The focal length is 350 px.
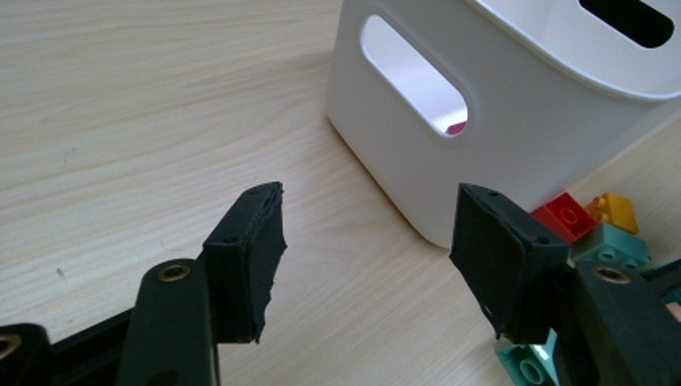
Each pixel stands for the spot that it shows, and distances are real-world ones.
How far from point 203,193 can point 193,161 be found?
28mm

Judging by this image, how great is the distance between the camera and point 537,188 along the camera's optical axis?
16.8 centimetres

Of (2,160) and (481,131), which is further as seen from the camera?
(2,160)

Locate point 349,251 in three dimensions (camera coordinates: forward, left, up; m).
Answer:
(0.229, -0.006, -0.038)

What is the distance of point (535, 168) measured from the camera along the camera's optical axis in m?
0.155

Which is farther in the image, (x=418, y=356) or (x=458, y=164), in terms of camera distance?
(x=418, y=356)

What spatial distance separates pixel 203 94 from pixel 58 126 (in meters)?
0.100

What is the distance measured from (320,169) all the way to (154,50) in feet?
0.601

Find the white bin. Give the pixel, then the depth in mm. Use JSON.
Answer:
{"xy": [514, 103], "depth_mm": 141}

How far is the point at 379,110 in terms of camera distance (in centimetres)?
21.5

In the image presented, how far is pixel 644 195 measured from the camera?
325 millimetres

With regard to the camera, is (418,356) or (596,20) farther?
(596,20)

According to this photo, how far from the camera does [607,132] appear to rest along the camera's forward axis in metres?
0.135

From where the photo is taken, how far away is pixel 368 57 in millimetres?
206

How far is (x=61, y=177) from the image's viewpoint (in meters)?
0.217

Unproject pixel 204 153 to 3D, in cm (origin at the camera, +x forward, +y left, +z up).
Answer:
(24.9, 9.7, 2.8)

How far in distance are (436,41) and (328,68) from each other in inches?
7.44

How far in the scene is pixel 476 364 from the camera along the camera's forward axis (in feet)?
0.672
